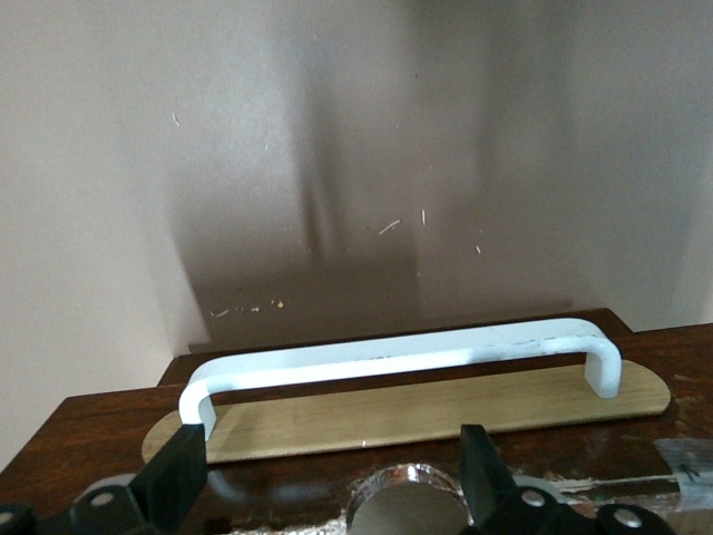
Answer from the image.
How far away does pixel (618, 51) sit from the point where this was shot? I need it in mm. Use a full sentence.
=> Pixel (618, 51) sits 247 mm from the camera.
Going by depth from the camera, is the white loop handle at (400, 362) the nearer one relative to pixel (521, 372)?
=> Yes
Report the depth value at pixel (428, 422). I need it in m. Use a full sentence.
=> Looking through the camera, pixel (428, 422) is about 0.174 m away.
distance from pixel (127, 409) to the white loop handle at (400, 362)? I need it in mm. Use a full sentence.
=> The vector from pixel (127, 409) to the white loop handle at (400, 362) has a length of 143 mm.
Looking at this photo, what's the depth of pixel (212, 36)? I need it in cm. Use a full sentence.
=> Looking through the camera, pixel (212, 36) is about 23.9 cm away.
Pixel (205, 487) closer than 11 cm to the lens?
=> No
